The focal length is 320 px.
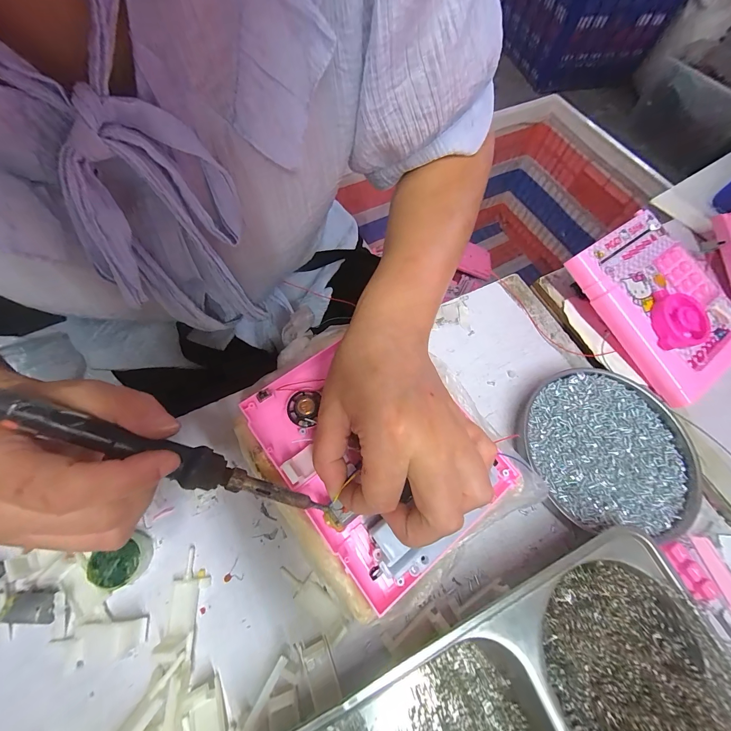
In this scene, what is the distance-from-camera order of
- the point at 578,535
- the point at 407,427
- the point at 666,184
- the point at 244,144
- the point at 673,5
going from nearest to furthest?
the point at 407,427 < the point at 244,144 < the point at 578,535 < the point at 666,184 < the point at 673,5

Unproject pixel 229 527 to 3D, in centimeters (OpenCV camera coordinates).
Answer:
(-10.2, 12.1, 24.3)

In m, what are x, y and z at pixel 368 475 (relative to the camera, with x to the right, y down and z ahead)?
(0.002, 0.057, 0.167)

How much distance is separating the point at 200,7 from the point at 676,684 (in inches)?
15.96

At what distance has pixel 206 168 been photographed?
19.0 centimetres

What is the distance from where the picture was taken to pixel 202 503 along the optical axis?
247 millimetres

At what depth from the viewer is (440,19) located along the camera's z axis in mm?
187

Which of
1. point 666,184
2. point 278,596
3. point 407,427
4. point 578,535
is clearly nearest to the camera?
point 407,427

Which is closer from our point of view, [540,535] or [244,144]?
[244,144]

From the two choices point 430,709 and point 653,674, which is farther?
point 430,709

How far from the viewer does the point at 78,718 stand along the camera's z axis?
196 millimetres

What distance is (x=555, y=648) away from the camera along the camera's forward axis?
191 millimetres

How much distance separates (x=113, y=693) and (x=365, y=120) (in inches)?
15.75

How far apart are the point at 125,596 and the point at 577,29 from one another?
2603 mm

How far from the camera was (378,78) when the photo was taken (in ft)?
0.63

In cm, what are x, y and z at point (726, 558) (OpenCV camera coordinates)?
(28.1, 15.0, 25.1)

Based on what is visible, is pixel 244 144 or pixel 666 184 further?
pixel 666 184

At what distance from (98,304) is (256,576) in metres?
0.22

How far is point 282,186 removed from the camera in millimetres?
219

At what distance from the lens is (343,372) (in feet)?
0.62

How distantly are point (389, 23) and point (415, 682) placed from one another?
382mm

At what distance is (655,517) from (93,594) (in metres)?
0.40

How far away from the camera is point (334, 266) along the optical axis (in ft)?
1.32
